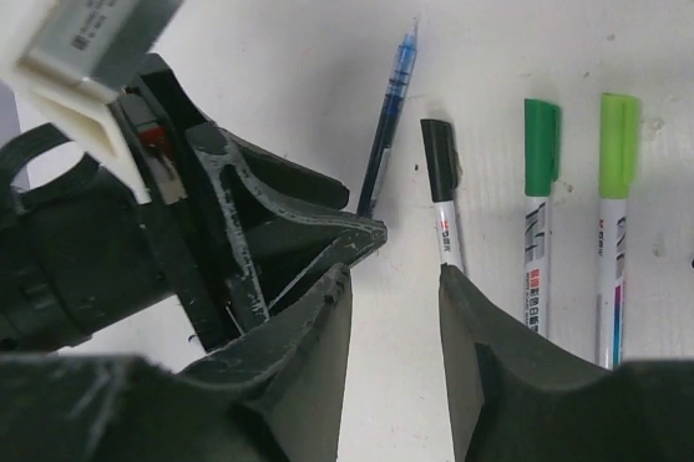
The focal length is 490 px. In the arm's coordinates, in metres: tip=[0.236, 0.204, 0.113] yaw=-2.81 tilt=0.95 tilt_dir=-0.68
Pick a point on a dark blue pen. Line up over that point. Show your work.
Dark blue pen: pixel (408, 49)
Spot straight below the gripper: (520, 238)
Offset right in the picture ≈ -0.062 m
Offset up in the picture ≈ 0.093 m
Picture right, in the arm's axes = (cos(yaw), sin(yaw)) = (cos(-2.81), sin(-2.81)) = (-0.946, -0.326)
Picture up, in the arm's axes = (-sin(yaw), cos(yaw)) = (0.326, -0.946)
Move = offset right × picture right + offset up × picture up = -0.062 × (-0.946, -0.326) + 0.093 × (0.326, -0.946) = (0.089, -0.068) m
New position = tip + move = (0.236, 0.204) + (0.089, -0.068) = (0.325, 0.136) m
Distance to move = √(0.089² + (-0.068)²) = 0.112 m
Lined up already (within 0.02 m)? 0.112 ≥ 0.02, so no
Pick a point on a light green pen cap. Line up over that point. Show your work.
Light green pen cap: pixel (618, 110)
Spot straight below the gripper: (520, 238)
Offset right in the picture ≈ 0.042 m
Offset up in the picture ≈ 0.055 m
Picture right, in the arm's axes = (cos(yaw), sin(yaw)) = (cos(-2.81), sin(-2.81)) = (-0.946, -0.326)
Picture up, in the arm's axes = (-sin(yaw), cos(yaw)) = (0.326, -0.946)
Move = offset right × picture right + offset up × picture up = 0.042 × (-0.946, -0.326) + 0.055 × (0.326, -0.946) = (-0.022, -0.066) m
New position = tip + move = (0.236, 0.204) + (-0.022, -0.066) = (0.214, 0.138) m
Distance to move = √((-0.022)² + (-0.066)²) = 0.070 m
Lined up already (within 0.02 m)? 0.070 ≥ 0.02, so no
